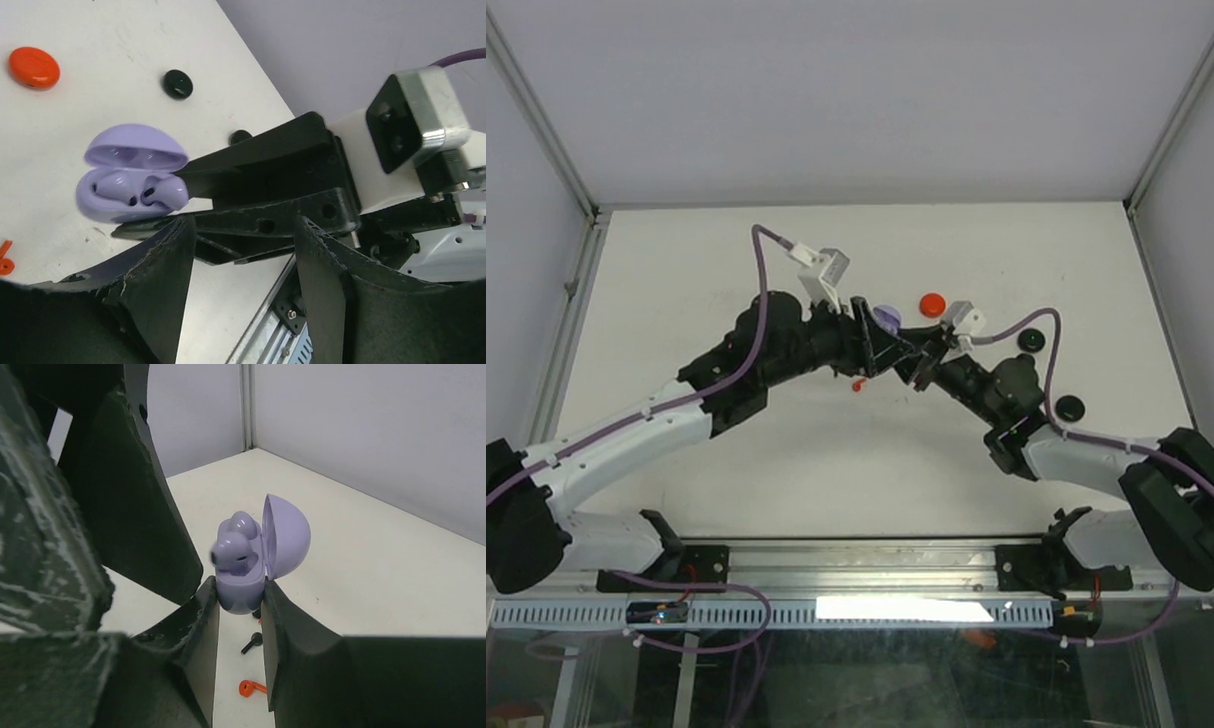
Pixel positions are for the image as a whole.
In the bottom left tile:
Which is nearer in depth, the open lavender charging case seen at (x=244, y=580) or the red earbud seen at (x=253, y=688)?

the open lavender charging case

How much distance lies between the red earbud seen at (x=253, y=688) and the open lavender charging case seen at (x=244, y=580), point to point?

23.6 cm

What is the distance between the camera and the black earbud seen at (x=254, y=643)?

34.6 cm

